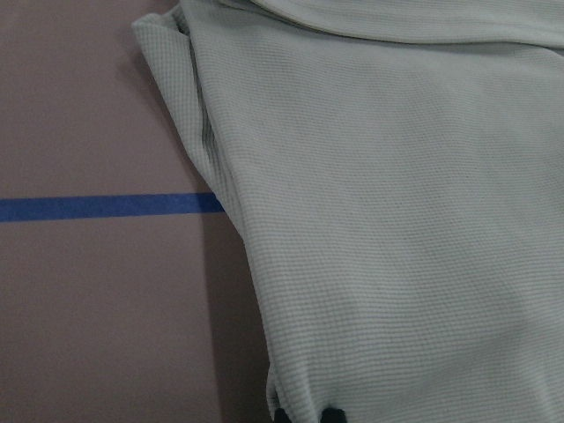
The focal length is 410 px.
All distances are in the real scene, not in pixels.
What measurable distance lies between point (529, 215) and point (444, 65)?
111 millimetres

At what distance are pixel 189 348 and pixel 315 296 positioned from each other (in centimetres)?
5.5

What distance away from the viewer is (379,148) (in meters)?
0.22

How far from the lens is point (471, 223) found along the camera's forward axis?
20.4cm

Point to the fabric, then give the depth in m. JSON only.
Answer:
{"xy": [397, 220], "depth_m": 0.195}

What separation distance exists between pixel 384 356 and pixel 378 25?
0.674ft

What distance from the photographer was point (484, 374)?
0.578 feet

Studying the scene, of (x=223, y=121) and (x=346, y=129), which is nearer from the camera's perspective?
(x=223, y=121)

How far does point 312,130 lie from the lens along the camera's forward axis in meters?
0.21

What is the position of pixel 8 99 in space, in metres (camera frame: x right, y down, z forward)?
(-0.121, -0.051, 0.181)

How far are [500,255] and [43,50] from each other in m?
0.24

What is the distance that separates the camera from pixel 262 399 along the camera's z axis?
0.538 ft

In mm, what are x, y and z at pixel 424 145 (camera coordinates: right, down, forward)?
(78, -37, 225)

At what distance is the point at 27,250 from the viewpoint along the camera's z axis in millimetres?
160

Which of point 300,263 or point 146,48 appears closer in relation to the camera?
point 300,263

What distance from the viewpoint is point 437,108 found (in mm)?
247

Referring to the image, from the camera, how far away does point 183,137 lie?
19.4cm
